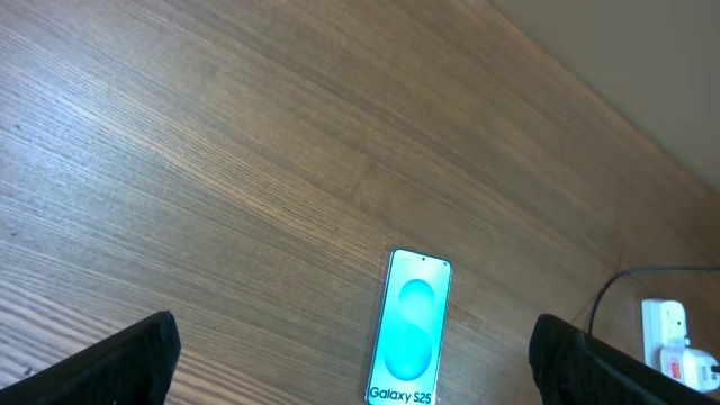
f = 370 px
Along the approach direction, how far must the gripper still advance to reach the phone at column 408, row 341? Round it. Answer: 18 cm more.
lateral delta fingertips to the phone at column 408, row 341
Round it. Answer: Estimate: 5 cm to the right.
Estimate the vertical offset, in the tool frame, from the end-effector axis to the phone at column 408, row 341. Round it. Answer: Shift 20 cm down to line up.
